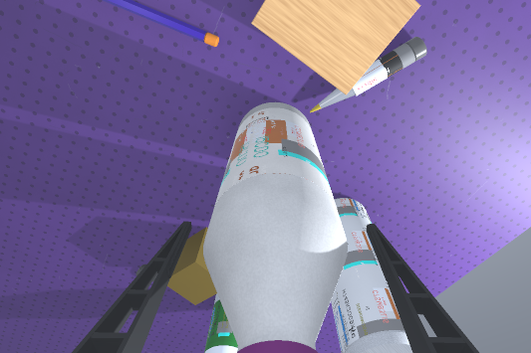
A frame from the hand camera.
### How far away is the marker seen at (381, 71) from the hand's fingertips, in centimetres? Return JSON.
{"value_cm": 13.5}

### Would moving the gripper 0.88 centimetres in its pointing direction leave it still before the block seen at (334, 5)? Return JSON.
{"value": true}

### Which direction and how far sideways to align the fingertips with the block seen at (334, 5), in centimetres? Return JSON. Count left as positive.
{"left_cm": -2.5}

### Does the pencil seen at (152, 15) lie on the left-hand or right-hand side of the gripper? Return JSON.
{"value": "left"}

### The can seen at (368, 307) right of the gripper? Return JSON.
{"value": true}

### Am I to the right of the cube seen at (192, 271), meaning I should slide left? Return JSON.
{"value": true}

